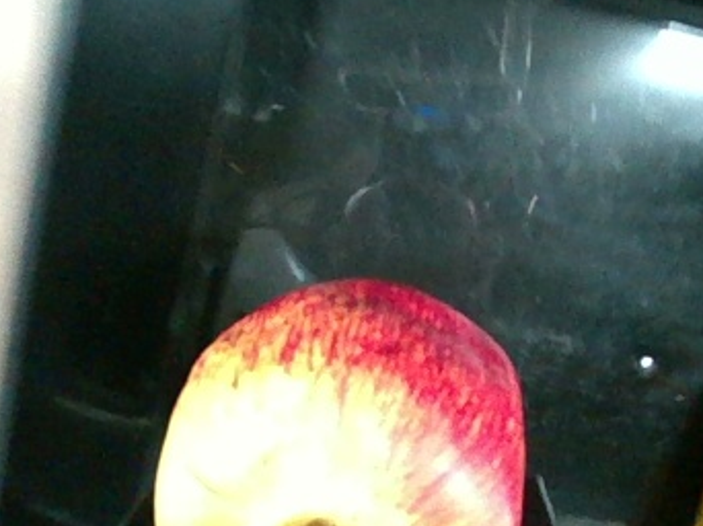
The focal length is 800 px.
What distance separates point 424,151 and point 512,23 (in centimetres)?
4.6

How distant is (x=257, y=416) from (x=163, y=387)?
0.15 meters

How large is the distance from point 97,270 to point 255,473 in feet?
0.30

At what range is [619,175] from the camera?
0.24 m

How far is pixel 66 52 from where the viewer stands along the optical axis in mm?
154

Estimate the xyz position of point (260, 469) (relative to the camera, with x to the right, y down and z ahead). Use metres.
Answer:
(-0.014, 0.032, 0.128)

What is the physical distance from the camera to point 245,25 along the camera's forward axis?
9.52 inches

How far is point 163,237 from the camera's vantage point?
0.24m

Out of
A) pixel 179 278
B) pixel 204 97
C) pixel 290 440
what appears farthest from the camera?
pixel 179 278

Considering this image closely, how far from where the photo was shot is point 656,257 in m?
0.24

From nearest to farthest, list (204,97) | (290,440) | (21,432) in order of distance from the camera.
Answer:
1. (290,440)
2. (21,432)
3. (204,97)

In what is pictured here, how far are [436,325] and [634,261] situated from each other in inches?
5.04

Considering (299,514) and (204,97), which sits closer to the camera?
(299,514)

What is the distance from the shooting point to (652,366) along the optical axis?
0.827 feet

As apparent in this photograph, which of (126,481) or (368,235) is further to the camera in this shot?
(126,481)

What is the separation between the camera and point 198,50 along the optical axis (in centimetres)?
22.1

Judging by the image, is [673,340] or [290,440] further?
[673,340]

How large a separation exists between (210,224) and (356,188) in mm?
49

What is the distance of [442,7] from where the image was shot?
0.23m

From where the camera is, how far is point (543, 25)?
0.23 m

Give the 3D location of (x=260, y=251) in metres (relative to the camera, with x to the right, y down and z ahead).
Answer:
(-0.029, -0.004, 0.258)

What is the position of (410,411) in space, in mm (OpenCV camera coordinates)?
(9, 24, 128)

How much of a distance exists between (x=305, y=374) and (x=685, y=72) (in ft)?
0.54
